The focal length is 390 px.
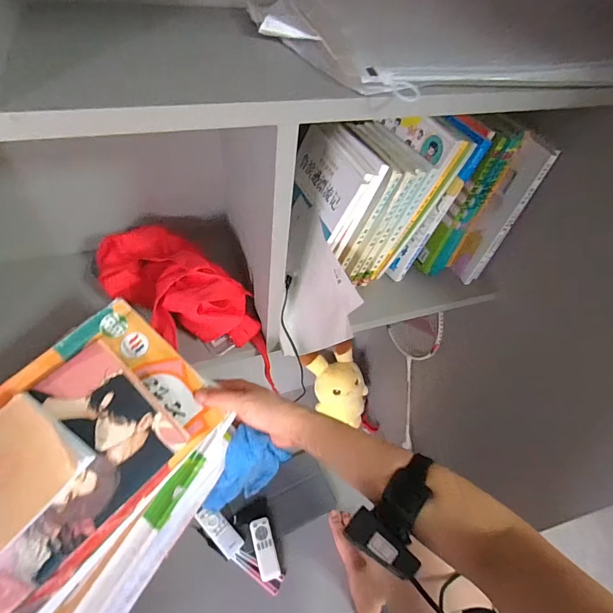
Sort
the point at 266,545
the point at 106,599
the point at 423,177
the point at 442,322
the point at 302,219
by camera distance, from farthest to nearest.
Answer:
the point at 266,545 > the point at 442,322 > the point at 302,219 > the point at 423,177 > the point at 106,599

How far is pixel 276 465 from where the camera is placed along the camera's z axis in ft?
1.52

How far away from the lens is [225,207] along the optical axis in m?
0.61

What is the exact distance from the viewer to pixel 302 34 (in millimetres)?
361

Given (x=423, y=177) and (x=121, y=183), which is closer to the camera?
(x=423, y=177)

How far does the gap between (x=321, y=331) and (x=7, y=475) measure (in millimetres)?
352

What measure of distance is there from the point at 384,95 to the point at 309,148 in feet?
0.80

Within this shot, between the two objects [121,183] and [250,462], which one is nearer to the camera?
[250,462]

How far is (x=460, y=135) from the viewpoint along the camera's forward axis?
50.3 centimetres

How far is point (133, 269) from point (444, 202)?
439 millimetres

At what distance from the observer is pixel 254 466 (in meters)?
0.44

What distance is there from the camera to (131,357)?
424 mm

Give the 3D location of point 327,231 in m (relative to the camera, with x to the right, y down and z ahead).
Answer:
(0.029, -0.100, 0.516)

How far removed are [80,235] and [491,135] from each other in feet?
1.90

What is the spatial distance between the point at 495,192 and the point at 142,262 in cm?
51.8

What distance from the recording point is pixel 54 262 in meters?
0.54

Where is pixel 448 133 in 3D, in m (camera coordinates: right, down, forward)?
(0.183, -0.224, 0.502)

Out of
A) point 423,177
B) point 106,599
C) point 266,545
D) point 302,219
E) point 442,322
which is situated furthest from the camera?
point 266,545

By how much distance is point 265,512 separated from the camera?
0.98 m

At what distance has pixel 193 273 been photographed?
18.71 inches

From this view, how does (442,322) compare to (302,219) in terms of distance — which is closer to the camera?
(302,219)

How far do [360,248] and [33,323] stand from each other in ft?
1.50

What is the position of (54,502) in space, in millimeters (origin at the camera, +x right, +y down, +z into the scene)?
(-222, 172, 342)
